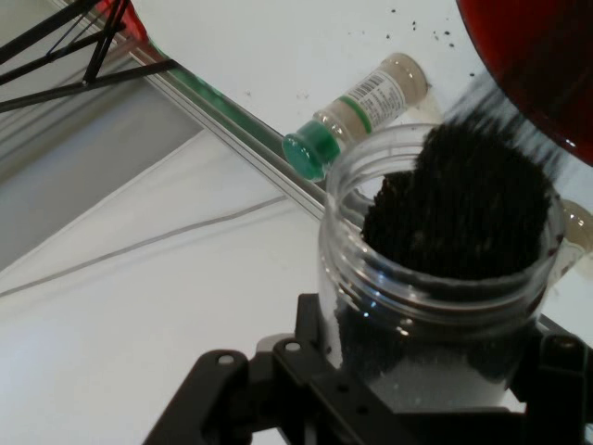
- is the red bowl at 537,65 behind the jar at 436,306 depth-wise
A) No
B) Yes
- B
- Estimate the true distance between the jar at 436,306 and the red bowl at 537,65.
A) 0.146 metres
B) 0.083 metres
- A
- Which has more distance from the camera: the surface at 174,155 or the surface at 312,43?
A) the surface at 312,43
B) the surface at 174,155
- B
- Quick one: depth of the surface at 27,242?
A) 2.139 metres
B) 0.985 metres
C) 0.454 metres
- B
